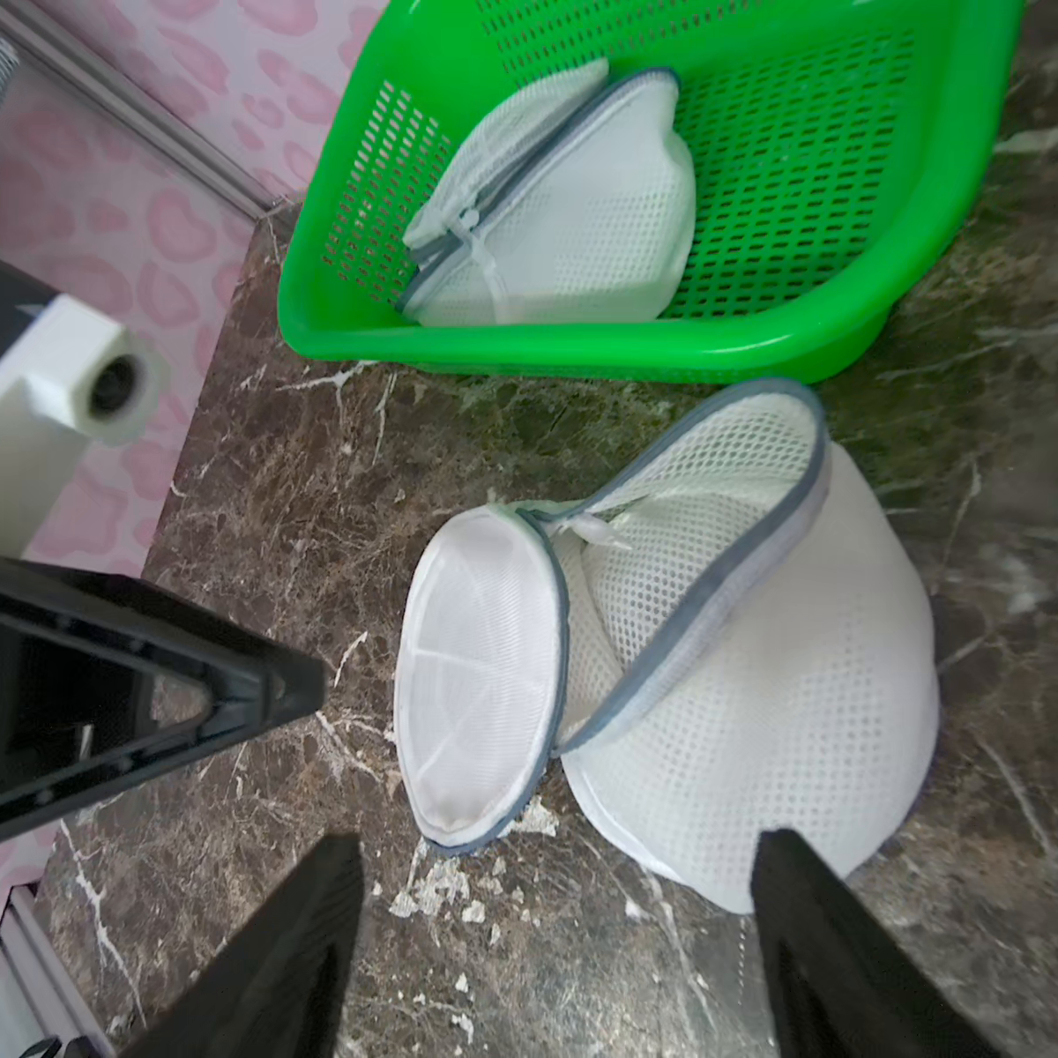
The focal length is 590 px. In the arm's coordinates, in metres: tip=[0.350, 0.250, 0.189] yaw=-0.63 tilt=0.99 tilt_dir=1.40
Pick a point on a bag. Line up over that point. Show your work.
Bag: pixel (742, 689)
Where the gripper would land: (758, 830)
Offset right in the picture ≈ 0.005 m, ignoring height (the point only appears left of the landing spot because of the viewpoint)
Offset up in the picture ≈ 0.038 m
Picture right, in the arm's axes = (cos(yaw), sin(yaw)) = (cos(-0.63), sin(-0.63)) = (0.808, -0.589)
Picture up, in the arm's axes = (-sin(yaw), cos(yaw)) = (0.589, 0.808)
Move = offset right · picture right + offset up · picture up = 0.005 · (0.808, -0.589) + 0.038 · (0.589, 0.808) = (0.026, 0.028) m
New position = tip + move = (0.350, 0.250) + (0.026, 0.028) = (0.376, 0.278) m
Distance to move = √(0.026² + 0.028²) = 0.038 m
Already lined up (within 0.02 m)? 0.038 ≥ 0.02, so no
